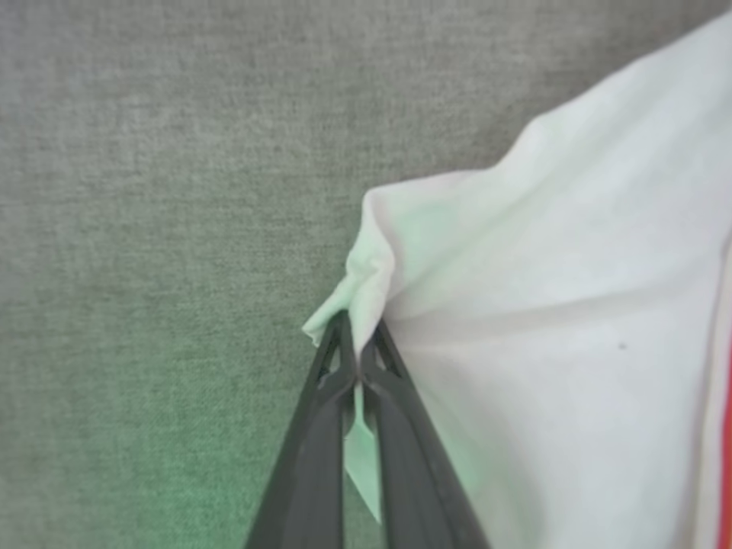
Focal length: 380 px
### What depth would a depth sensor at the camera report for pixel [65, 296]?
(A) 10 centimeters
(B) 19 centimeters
(A) 10 centimeters

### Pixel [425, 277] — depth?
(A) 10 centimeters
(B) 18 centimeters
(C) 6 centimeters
(A) 10 centimeters

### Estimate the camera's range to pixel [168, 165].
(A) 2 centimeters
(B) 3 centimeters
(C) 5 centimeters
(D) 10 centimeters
(D) 10 centimeters

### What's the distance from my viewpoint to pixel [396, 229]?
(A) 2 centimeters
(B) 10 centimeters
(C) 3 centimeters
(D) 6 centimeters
(B) 10 centimeters

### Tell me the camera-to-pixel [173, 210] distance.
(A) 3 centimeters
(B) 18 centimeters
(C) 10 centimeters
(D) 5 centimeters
(C) 10 centimeters

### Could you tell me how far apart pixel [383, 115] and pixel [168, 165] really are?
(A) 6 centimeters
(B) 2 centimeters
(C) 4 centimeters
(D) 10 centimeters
(A) 6 centimeters

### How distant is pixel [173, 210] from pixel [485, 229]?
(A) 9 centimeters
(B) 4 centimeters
(A) 9 centimeters

